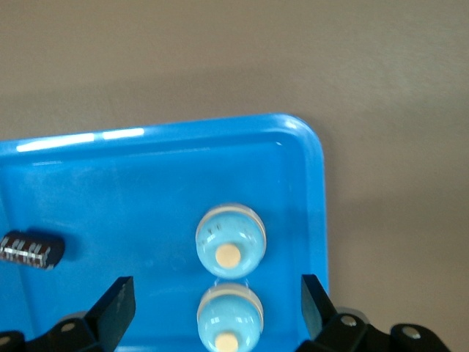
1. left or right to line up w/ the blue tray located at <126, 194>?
left
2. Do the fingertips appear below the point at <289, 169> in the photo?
yes
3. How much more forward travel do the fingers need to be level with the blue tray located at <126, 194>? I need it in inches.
4.4 inches
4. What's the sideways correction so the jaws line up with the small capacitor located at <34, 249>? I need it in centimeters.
left by 17.4 centimeters
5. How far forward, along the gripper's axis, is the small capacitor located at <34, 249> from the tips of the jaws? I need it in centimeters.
9.5 centimeters
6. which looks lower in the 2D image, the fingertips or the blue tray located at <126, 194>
the fingertips
